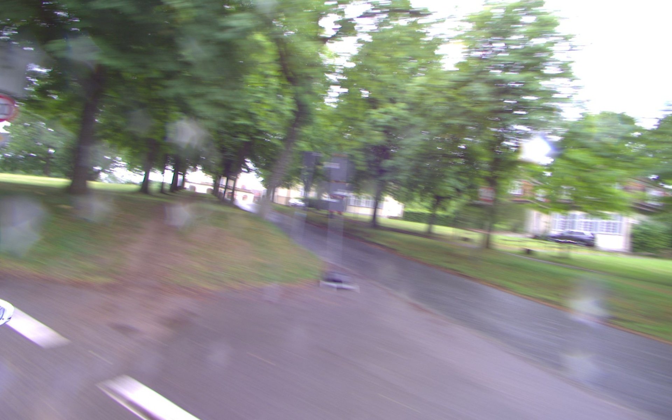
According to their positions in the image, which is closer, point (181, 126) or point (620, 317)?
point (620, 317)

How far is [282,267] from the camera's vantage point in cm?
818

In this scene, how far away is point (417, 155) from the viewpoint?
59.6 feet

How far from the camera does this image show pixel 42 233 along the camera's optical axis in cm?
676

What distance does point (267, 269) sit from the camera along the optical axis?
25.2 feet

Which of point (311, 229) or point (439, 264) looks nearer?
point (439, 264)

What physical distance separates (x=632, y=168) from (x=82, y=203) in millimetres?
18239

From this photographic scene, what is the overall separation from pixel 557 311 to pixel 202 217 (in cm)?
929

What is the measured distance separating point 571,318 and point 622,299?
7.07 feet

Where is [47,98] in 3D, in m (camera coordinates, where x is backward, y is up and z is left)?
(-11.16, 3.76, 9.39)

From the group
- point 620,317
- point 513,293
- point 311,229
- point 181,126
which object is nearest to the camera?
point 620,317

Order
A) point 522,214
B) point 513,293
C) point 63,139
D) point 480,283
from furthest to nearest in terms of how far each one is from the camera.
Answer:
point 63,139 > point 522,214 > point 480,283 > point 513,293

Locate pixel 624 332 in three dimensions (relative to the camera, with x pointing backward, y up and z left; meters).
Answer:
(-7.33, -2.31, -6.10)

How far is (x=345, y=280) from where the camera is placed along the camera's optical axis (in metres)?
7.63

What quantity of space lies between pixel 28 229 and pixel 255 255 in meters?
4.42

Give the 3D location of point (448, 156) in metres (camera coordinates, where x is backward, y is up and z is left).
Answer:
(-16.76, 2.92, -5.39)

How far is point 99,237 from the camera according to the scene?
7.01m

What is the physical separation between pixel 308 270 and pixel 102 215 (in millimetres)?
4912

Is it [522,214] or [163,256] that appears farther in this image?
[522,214]

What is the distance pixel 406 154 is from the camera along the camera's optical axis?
2065cm

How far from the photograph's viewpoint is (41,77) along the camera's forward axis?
10.9 metres

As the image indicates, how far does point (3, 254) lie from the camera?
230 inches

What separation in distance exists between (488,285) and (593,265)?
26.0 feet
